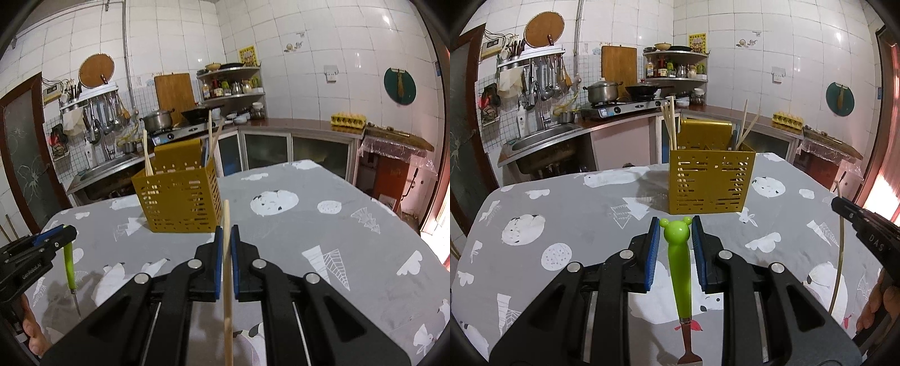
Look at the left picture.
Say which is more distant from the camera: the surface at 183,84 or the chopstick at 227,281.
Ranking the surface at 183,84 and the chopstick at 227,281 by depth, the farther comes out as the surface at 183,84.
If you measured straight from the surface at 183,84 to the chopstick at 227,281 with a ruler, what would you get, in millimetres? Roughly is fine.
distance from the surface at 183,84 to the chopstick at 227,281 is roughly 2014 millimetres
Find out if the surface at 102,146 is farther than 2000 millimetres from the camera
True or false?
False
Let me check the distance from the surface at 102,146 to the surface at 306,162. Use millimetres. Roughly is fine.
As the crow flies, the surface at 102,146 to the surface at 306,162 is 1608 millimetres.
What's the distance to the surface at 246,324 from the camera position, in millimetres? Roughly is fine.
From where the picture was taken, the surface at 246,324 is about 158 millimetres away.
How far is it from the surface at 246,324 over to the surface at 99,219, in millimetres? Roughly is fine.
The direct distance between the surface at 246,324 and the surface at 99,219 works out to 487 millimetres.
